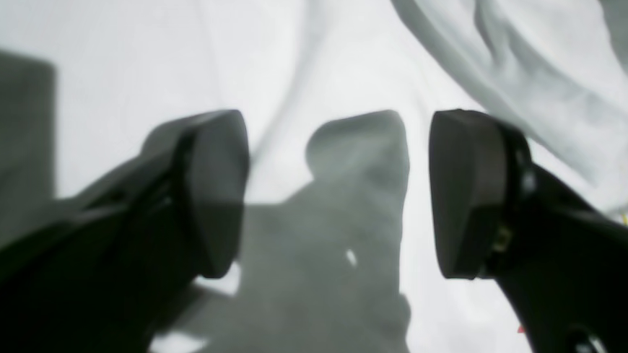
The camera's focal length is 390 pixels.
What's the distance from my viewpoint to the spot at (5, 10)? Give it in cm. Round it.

I'd say 10 centimeters.

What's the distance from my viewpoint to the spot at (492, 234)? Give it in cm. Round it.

I'd say 8 centimeters.

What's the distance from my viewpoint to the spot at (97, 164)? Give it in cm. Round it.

I'd say 10 centimeters.

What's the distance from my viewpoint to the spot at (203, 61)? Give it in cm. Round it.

I'd say 11 centimeters.

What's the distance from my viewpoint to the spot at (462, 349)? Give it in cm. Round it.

I'd say 14 centimeters.

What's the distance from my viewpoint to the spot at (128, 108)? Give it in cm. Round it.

I'd say 10 centimeters.

